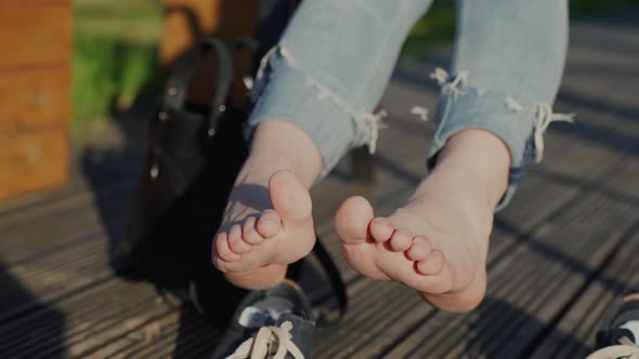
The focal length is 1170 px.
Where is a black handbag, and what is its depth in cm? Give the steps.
Location: (194, 190)
Edge pixels: (194, 48), (198, 309)
Size in the image = √((198 - 194)² + (309 - 48)²) = 261 px
Physical size ≈ 31.4 cm
Distance from the camera = focal length × physical size / size in the image = 1170 × 31.4 / 261 = 140.8 cm
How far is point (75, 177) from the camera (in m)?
1.891
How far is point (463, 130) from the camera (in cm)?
124.6
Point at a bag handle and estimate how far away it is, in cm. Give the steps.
Location: (187, 75)
Edge pixels: (208, 134), (216, 39)
Size in the image = √((216 - 208)² + (134 - 39)²) = 95 px
Physical size ≈ 11.6 cm
Distance from the camera = focal length × physical size / size in the image = 1170 × 11.6 / 95 = 142.9 cm
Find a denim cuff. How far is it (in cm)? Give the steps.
Location: (302, 109)
Edge pixels: (260, 76), (349, 148)
Size in the image = √((349 - 260)² + (148 - 76)²) = 114 px
Physical size ≈ 12.4 cm
Distance from the camera = focal length × physical size / size in the image = 1170 × 12.4 / 114 = 127.3 cm
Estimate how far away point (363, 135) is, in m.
1.322
